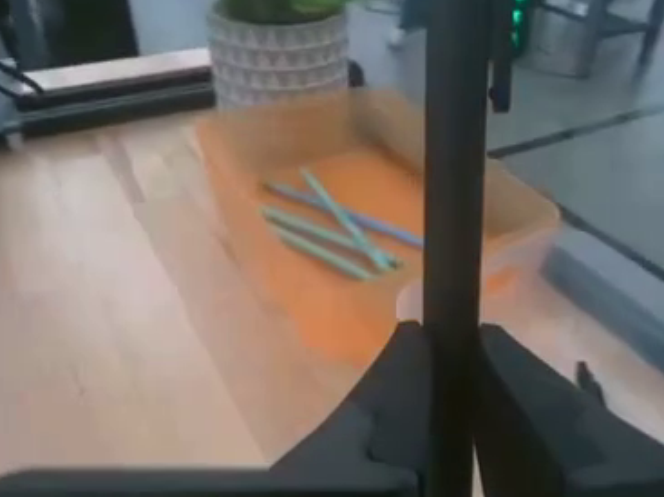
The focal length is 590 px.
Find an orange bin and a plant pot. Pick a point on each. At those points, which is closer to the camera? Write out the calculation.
Orange bin: at (346, 134), depth ≈ 59.5 cm
Plant pot: at (279, 62), depth ≈ 53.2 cm
Comparison: 53.2 < 59.5
Closer: plant pot
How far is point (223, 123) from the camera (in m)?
0.52
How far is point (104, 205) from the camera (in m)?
0.50
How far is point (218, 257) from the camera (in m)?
0.46
